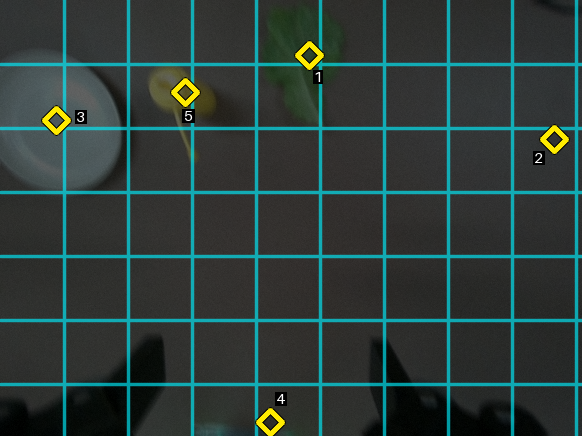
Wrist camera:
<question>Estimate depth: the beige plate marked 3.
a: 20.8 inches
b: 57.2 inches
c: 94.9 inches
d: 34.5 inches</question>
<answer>a</answer>
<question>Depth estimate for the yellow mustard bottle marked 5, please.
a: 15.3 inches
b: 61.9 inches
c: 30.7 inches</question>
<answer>a</answer>
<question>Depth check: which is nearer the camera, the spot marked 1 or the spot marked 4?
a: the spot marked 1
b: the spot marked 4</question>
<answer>a</answer>
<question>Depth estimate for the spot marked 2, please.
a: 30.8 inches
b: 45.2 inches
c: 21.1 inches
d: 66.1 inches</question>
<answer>c</answer>
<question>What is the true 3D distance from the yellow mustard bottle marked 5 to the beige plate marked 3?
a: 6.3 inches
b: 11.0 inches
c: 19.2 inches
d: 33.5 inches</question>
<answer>b</answer>
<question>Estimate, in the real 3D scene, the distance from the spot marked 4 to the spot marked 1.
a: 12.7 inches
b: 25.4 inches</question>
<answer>b</answer>
